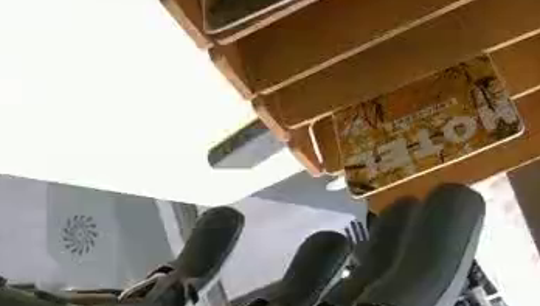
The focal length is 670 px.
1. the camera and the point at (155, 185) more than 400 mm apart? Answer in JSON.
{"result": true}
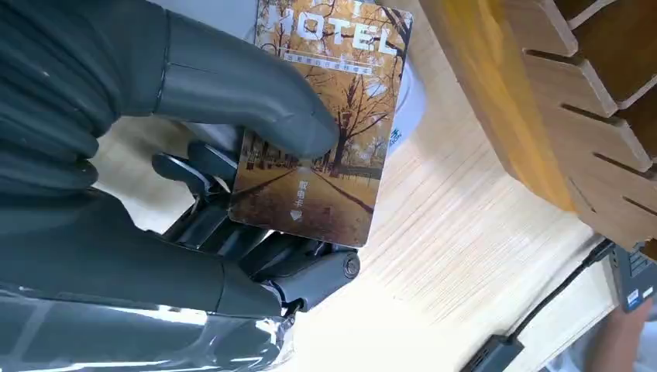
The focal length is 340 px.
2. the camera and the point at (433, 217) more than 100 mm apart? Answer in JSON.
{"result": true}
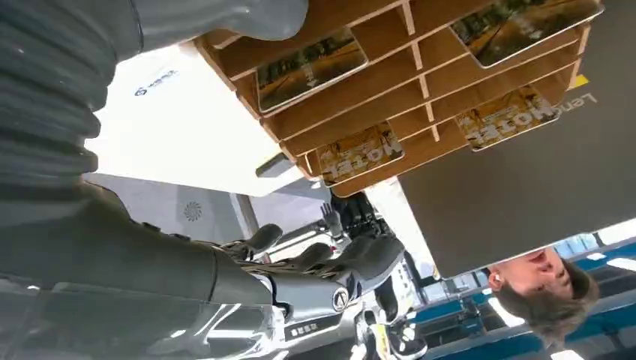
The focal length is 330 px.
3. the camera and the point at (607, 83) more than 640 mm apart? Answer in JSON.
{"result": false}
